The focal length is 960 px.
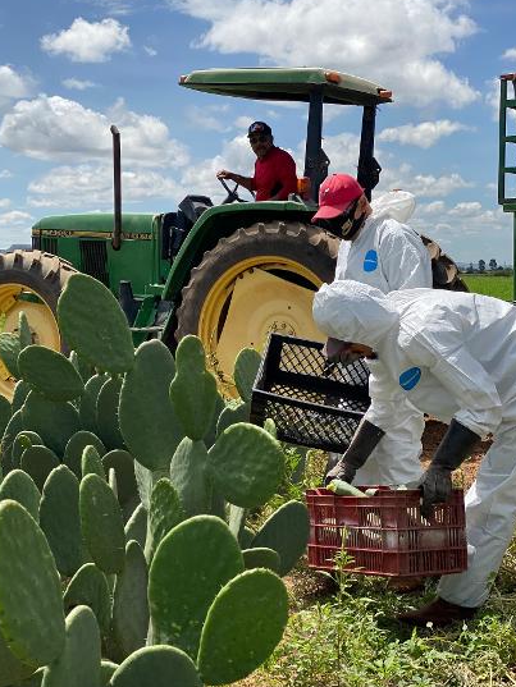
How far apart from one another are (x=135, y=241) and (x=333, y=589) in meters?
4.76

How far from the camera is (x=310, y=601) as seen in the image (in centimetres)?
344

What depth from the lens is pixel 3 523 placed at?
4.66ft

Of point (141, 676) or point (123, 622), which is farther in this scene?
point (123, 622)

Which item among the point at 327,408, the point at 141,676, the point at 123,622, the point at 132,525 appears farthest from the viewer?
the point at 327,408

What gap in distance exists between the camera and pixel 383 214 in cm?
433

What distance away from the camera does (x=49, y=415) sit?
3731 mm

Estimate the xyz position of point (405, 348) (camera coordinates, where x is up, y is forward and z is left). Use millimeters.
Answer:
(-16, 3071, -472)

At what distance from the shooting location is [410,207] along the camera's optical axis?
176 inches

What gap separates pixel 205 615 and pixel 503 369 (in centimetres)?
168

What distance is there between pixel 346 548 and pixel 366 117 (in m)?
4.27

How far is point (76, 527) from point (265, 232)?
315cm

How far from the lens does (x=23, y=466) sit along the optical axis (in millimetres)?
3379

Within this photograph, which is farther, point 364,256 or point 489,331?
point 364,256

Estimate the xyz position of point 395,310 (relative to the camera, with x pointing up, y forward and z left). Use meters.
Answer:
(0.11, 3.15, -0.45)

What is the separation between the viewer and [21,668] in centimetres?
196

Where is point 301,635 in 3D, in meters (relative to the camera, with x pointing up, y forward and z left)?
(-0.87, 2.86, -0.13)

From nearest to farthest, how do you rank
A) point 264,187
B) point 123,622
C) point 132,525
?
point 123,622
point 132,525
point 264,187

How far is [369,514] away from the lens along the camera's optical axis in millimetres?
3047

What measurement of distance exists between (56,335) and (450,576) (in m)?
4.69

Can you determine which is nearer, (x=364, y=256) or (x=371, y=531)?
(x=371, y=531)

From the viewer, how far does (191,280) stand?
584cm

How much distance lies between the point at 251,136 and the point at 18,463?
118 inches
